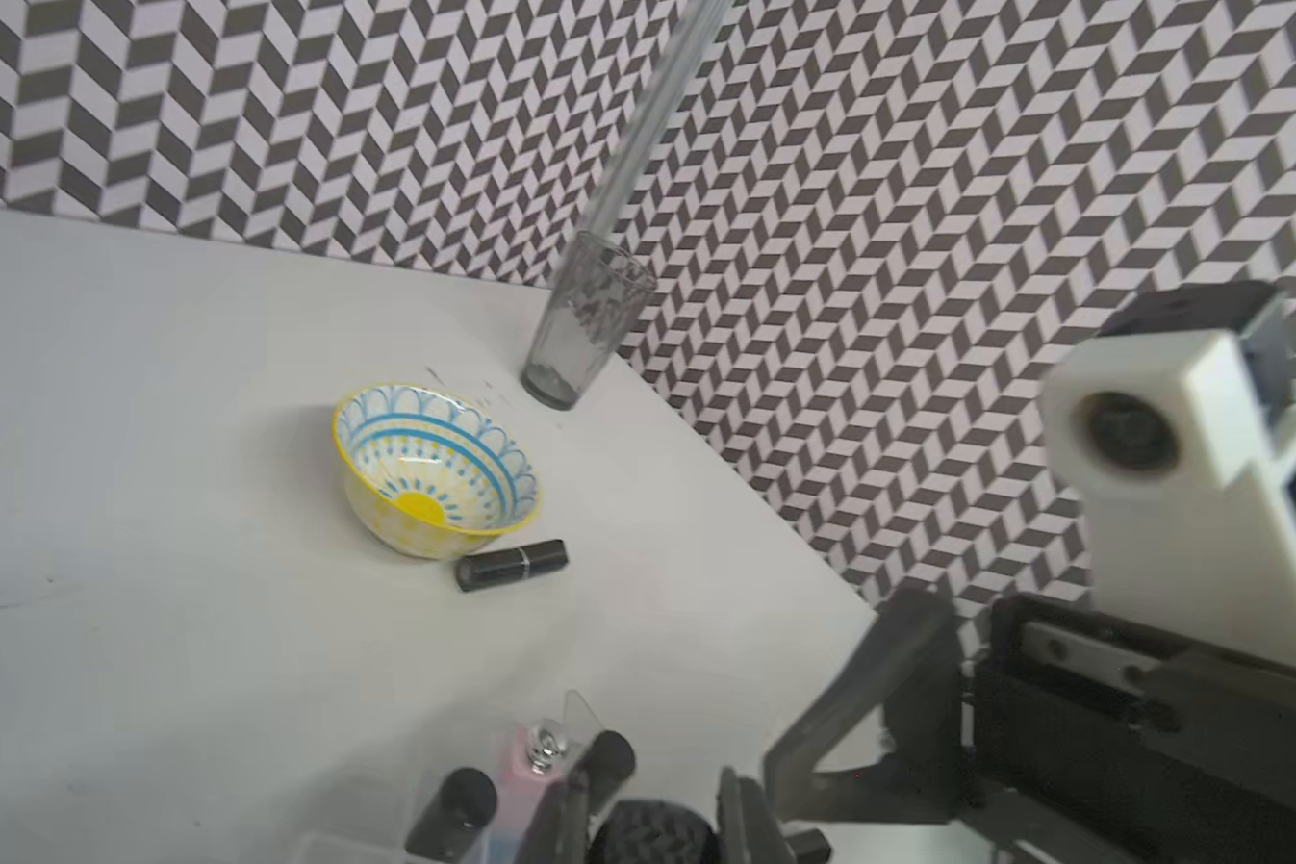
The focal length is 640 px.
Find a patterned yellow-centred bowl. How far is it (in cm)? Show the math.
Pixel: (438, 476)
Endpoints: (385, 385), (477, 550)
Apparent span = sqrt((477 - 385)^2 + (550 - 385)^2) = 189 px
True span: about 11.5 cm
Distance from the camera = focal length * true span / apparent span = 640 * 11.5 / 189 = 38.9 cm
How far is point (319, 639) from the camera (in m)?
0.31
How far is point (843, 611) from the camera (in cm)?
62.4
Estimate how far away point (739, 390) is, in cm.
77.9
